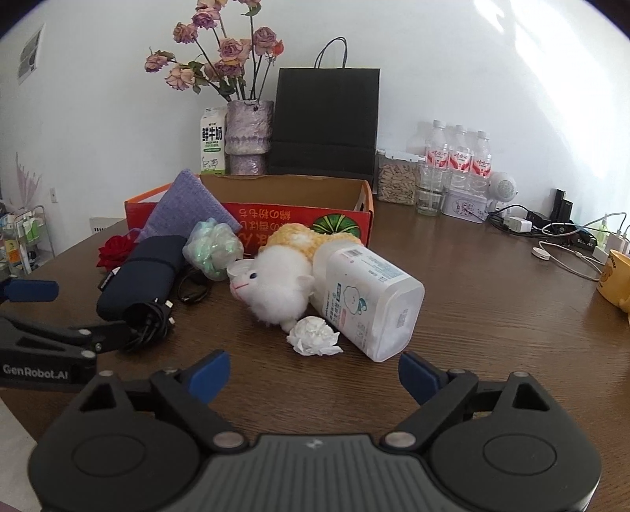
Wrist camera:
* **the worktop at x=492, y=299 observed depth:** 299 millimetres
* **depth to the crumpled tissue at x=313, y=337:** 208 millimetres
* **distance camera to pixel x=346, y=308:** 208 millimetres
* **pixel x=282, y=218 depth:** 316 millimetres
* **point-to-point distance the worktop at x=492, y=299–pixel x=282, y=218:** 261 millimetres
